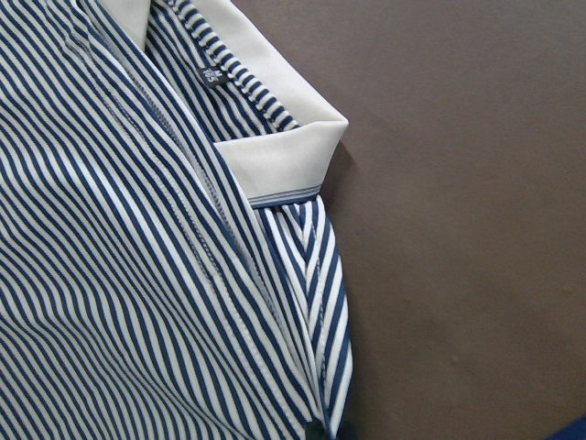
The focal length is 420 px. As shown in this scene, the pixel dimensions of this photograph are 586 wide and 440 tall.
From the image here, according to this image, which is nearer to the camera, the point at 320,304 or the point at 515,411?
the point at 320,304

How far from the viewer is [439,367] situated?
212 millimetres

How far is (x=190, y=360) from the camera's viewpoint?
7.44 inches

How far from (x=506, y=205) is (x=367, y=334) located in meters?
0.10

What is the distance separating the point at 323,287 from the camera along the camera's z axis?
0.18m

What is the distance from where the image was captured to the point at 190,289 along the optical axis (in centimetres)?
18.8

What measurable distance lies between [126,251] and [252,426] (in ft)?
0.32

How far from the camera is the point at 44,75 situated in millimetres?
230

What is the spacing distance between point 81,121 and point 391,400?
8.42 inches

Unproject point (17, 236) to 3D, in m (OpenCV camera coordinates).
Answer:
(-0.147, 0.010, 0.225)

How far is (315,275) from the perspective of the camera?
186 millimetres

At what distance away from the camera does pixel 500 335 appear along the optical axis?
0.21 m

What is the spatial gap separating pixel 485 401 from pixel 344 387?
0.09 m

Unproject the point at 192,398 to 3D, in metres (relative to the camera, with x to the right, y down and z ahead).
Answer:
(-0.045, 0.080, 0.189)

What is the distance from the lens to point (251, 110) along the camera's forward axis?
21.5 centimetres

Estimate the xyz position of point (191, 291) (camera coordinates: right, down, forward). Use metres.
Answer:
(-0.045, 0.032, 0.188)

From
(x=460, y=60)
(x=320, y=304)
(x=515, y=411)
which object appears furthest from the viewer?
(x=460, y=60)

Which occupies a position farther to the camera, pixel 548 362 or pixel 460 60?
pixel 460 60

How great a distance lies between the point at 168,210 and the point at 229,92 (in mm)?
70

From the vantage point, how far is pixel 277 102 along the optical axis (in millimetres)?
211

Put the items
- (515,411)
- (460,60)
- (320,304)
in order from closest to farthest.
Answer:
(320,304), (515,411), (460,60)
